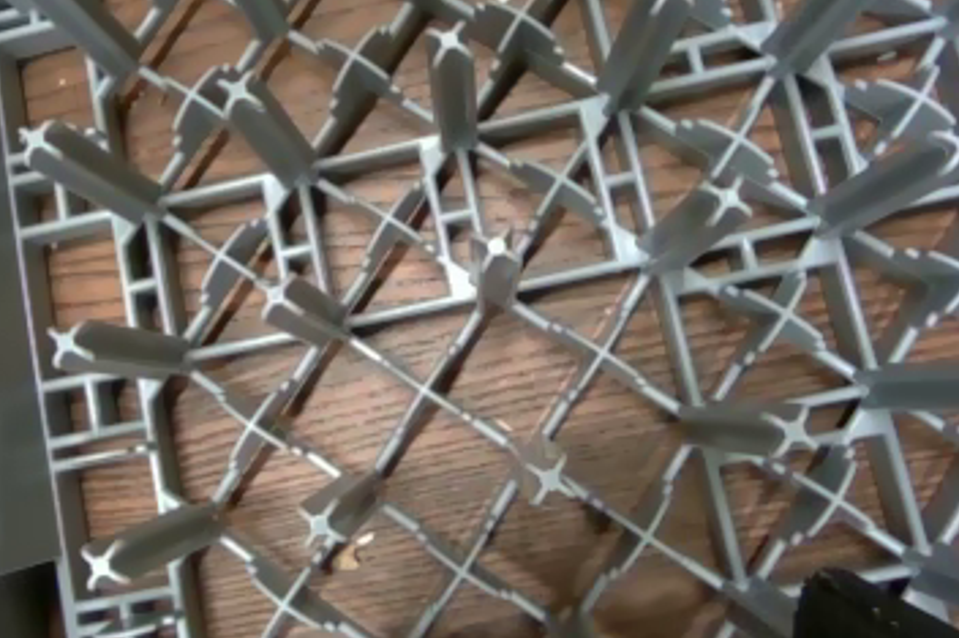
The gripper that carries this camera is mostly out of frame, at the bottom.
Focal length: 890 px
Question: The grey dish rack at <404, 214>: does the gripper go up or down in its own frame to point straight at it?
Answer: down

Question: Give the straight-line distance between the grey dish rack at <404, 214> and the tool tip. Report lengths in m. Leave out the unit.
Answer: 0.201

